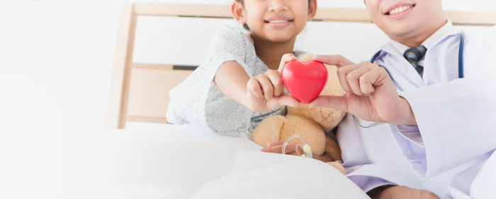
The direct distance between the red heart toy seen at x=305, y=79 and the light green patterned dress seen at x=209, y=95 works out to 441 millimeters.
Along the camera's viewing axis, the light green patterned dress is 1141 millimeters out.
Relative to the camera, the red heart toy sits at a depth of 744 millimeters.
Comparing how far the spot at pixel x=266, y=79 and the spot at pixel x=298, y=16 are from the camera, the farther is the spot at pixel x=298, y=16.
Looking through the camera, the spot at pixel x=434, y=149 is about 798 millimeters away.
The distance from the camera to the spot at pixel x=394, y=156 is 1022 millimeters.
